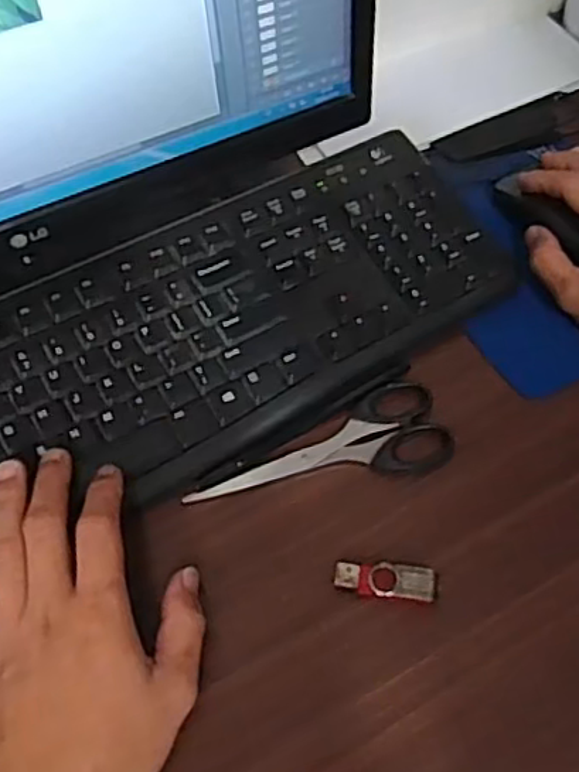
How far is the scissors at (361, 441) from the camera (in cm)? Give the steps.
Edges: (186, 504), (423, 386)
True span parallel to the image plane ≈ 15.2 cm
Span in pixels = √((423 − 186)² + (504 − 386)²) = 265 px
Focal length ≈ 800 px
Depth = focal length × true span ÷ span in pixels = 800 × 15.2 ÷ 265 = 45.9 cm
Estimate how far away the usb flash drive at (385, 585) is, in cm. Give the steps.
Edges: (332, 576), (438, 586)
True span parallel to the image plane ≈ 5.5 cm
Span in pixels = √((438 − 332)² + (586 − 576)²) = 106 px
Depth = focal length × true span ÷ span in pixels = 800 × 5.5 ÷ 106 = 41.5 cm
